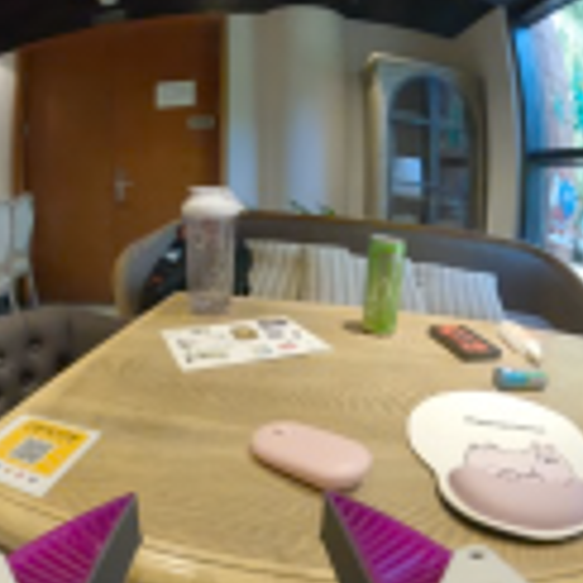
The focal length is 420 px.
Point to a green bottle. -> (384, 284)
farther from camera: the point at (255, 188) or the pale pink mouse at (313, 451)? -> the point at (255, 188)
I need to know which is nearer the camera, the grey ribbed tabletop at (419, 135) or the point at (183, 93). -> can't see any grey ribbed tabletop
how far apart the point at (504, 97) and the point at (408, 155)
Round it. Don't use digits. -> eighty-eight centimetres
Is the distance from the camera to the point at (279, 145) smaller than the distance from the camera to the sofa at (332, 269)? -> no
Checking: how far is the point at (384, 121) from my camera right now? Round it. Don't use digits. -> two hundred sixty-five centimetres
